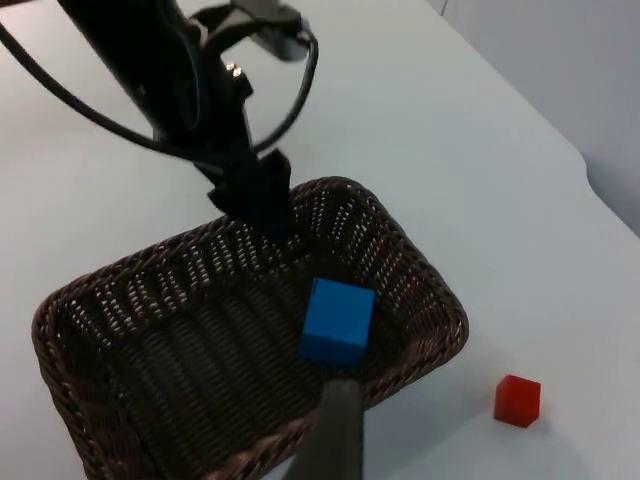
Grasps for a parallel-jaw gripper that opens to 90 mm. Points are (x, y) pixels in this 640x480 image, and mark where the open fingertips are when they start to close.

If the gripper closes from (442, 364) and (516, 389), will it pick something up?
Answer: No

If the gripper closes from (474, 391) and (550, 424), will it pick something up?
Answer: Yes

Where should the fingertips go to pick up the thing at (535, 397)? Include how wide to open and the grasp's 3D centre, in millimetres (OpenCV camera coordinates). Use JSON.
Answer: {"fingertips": [[482, 396], [541, 413]], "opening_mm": 50, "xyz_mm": [162, 124, 514]}

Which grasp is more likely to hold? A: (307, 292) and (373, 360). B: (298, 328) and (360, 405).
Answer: A

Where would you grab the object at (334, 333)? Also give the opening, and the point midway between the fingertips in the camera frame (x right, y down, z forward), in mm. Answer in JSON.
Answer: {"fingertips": [[290, 317], [376, 336]], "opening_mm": 73, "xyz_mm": [12, 57, 499]}

